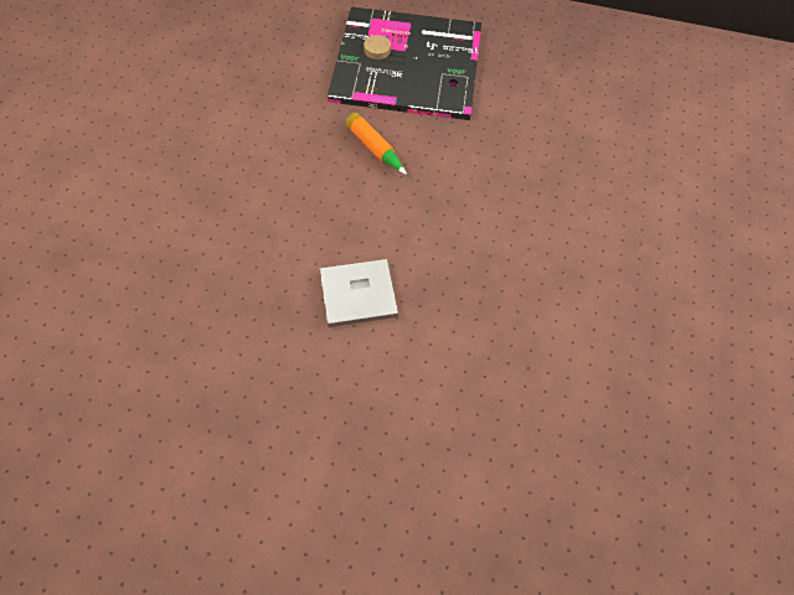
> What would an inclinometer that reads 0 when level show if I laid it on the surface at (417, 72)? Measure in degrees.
about 0 deg
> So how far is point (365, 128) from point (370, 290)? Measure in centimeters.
about 18 cm
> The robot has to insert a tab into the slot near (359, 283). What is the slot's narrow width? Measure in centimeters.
about 1 cm
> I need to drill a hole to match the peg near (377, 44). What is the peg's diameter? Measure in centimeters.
about 3 cm
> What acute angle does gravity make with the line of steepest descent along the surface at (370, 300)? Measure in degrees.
about 90 deg
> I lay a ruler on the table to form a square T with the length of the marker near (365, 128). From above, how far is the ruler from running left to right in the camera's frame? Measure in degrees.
about 42 deg
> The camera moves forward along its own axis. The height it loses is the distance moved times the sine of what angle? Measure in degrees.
about 62 deg
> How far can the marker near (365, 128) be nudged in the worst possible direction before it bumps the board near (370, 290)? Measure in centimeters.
about 10 cm
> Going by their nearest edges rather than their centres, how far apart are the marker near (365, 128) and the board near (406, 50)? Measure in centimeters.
about 2 cm
